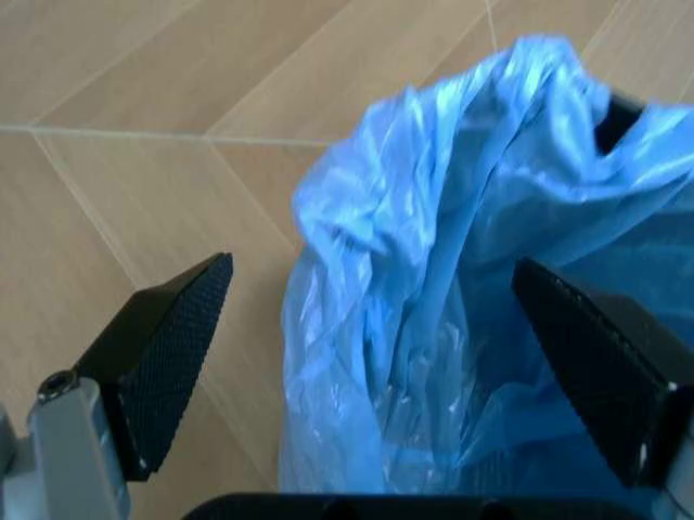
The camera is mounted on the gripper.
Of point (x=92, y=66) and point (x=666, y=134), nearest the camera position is point (x=666, y=134).
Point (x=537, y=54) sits 6.2 in from the camera.
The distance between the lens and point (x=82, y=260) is 14.4 in.
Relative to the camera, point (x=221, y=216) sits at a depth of 15.5 in.
